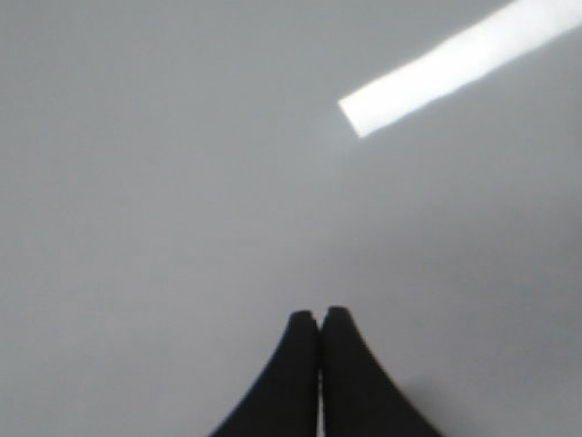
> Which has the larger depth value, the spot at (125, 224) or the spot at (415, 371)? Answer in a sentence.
Given the spot at (125, 224) and the spot at (415, 371), the farther one from the lens is the spot at (125, 224).
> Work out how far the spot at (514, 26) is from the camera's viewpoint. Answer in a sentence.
The range from the camera to the spot at (514, 26) is 157mm.
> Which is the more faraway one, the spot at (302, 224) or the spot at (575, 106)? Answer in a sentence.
Of the spot at (302, 224) and the spot at (575, 106), the one sitting further away is the spot at (302, 224).
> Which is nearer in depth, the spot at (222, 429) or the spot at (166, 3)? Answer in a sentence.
Comparing the spot at (222, 429) with the spot at (166, 3), the nearer to the camera is the spot at (222, 429).
